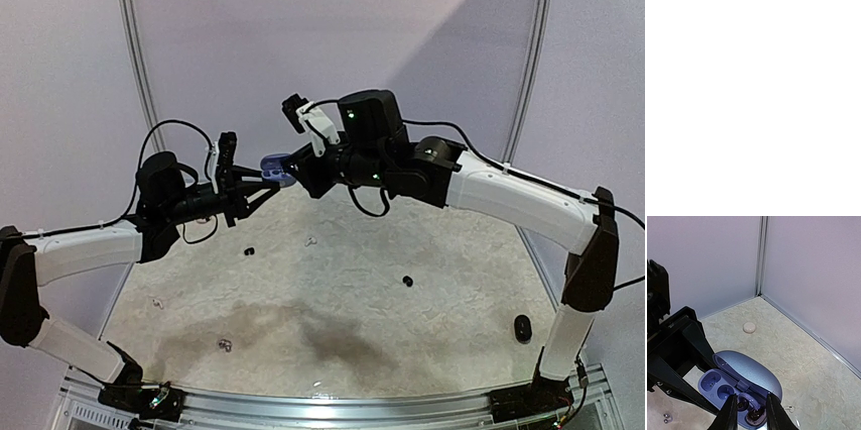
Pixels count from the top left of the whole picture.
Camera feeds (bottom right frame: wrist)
- the purple hooked earbud seen at (749, 398) lateral displacement from the fingertips: left by 0.1cm
- jaw tips to the purple hooked earbud seen at (749, 398) forward along the gripper's pointing direction: 0.8cm
